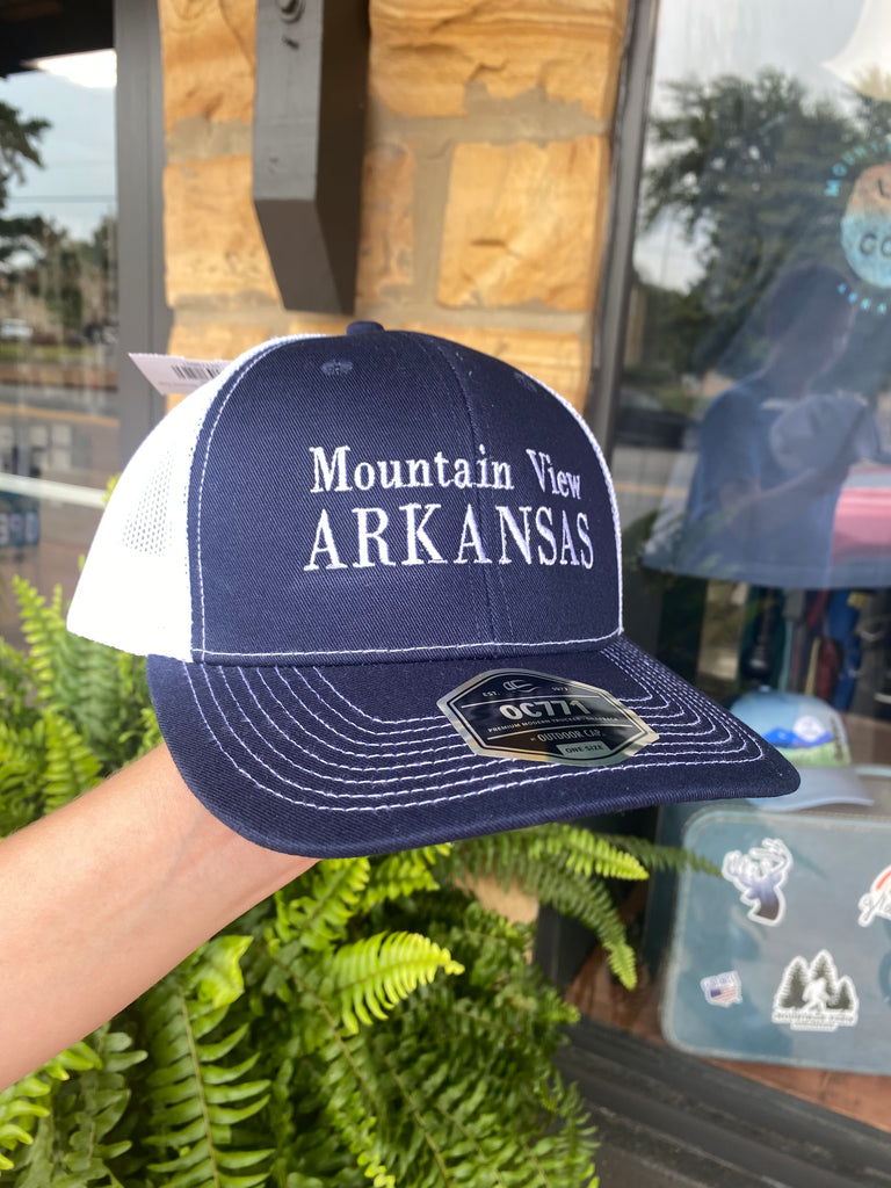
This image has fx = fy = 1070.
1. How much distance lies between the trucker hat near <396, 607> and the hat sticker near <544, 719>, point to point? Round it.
0.06 meters
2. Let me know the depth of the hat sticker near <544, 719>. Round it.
0.32 meters
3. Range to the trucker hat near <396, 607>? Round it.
0.34 meters
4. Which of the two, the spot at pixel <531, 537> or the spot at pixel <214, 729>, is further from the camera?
The spot at pixel <531, 537>
